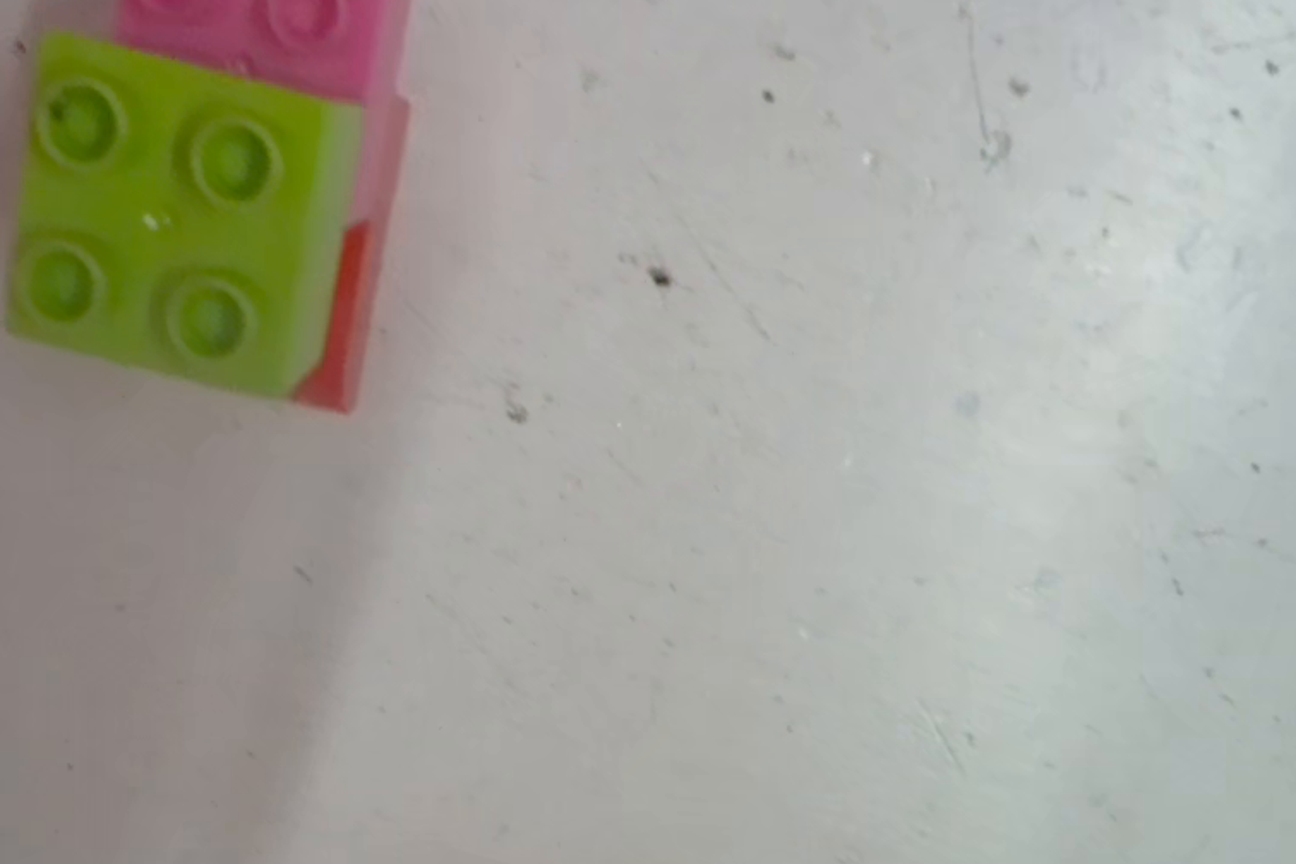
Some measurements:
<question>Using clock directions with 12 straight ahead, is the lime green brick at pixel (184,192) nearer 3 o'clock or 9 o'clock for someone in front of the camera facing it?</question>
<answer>3 o'clock</answer>
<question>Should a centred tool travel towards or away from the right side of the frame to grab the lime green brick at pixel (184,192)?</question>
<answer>away from</answer>
